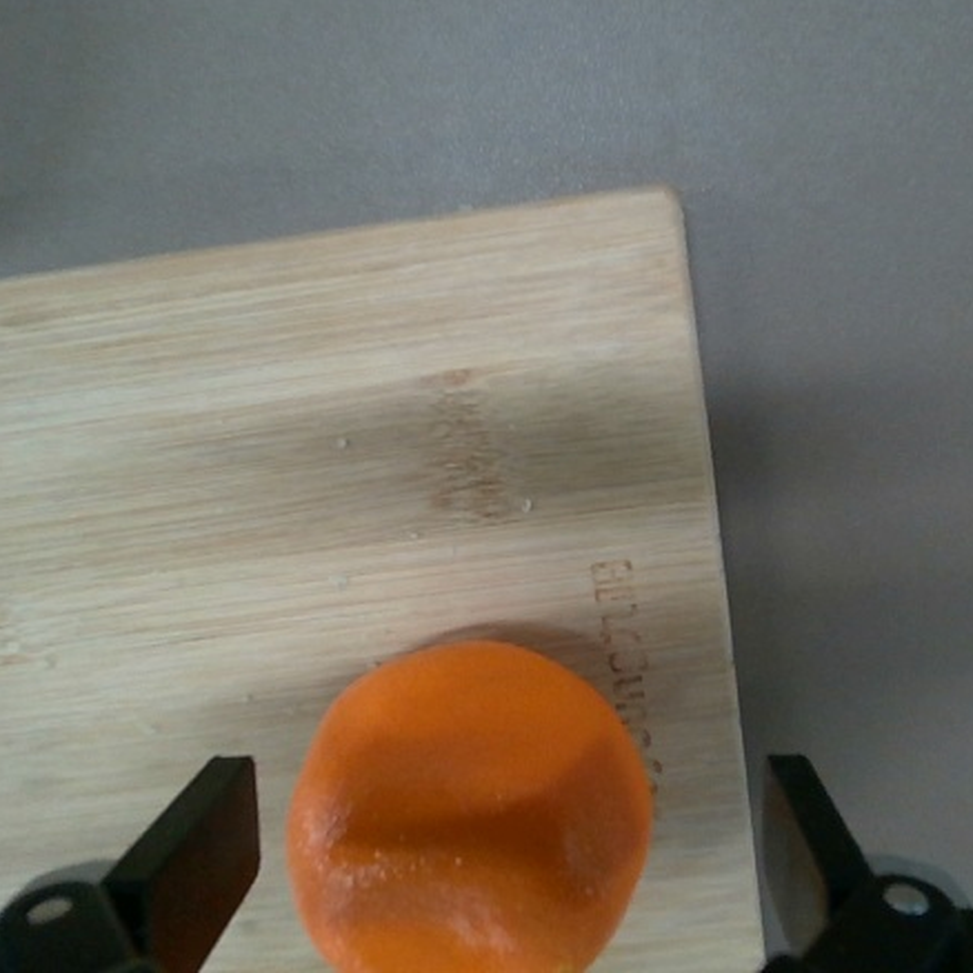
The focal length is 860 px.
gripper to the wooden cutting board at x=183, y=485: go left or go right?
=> left
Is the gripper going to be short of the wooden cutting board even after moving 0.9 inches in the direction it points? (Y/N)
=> Y
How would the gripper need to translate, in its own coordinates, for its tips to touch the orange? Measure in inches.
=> 0.2 inches to the left, 0.0 inches down, 0.4 inches back
